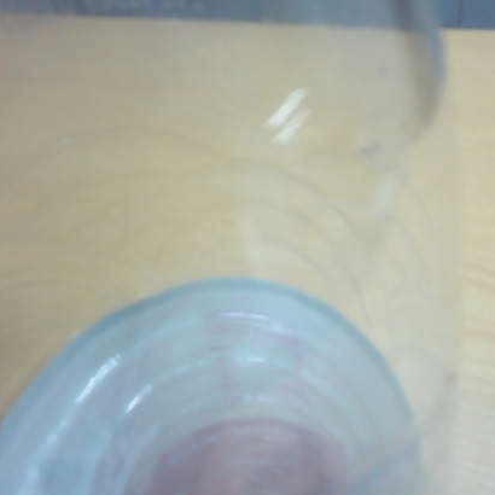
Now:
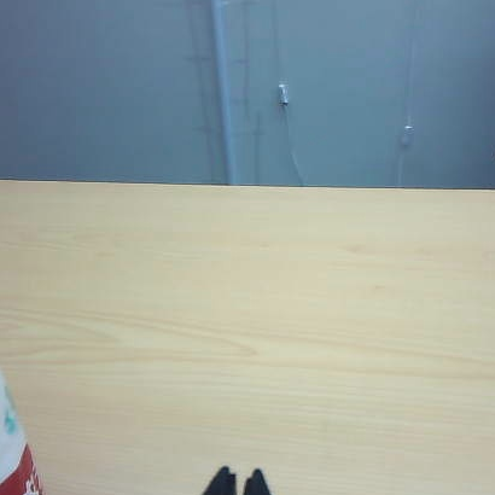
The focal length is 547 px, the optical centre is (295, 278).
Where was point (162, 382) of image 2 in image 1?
[491, 394]
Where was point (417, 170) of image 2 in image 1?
out of view
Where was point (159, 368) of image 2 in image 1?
[479, 365]
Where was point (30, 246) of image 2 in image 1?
[249, 131]
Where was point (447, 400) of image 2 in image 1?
out of view
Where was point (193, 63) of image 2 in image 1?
out of view
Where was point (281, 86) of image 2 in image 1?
out of view
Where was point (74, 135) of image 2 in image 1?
out of view
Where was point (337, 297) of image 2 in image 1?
out of view
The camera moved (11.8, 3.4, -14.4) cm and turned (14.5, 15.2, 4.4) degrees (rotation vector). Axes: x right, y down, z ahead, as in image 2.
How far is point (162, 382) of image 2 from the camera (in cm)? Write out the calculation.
Same point in image 1: (491, 394)
Lens distortion: small
Corrected for the turn = (491, 394) rotated by (-14.5, -15.2, -4.4) degrees = (361, 528)
Disparity in x = 361 − 162 = 199 px
Pixels from centre = 361 − 295 = 66 px
Depth = (focal length × move right − pixels from centre × move ahead) ÷ disparity = (547 × 11.8 − 66 × (-14.4)) ÷ 199 = (6454.6 − (-950.4)) ÷ 199 = 7405 ÷ 199 = 37.2 cm
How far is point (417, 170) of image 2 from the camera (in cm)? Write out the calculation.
Same point in image 1: out of view, so can't triangulate
Depth by eye ≈ 186.4 cm
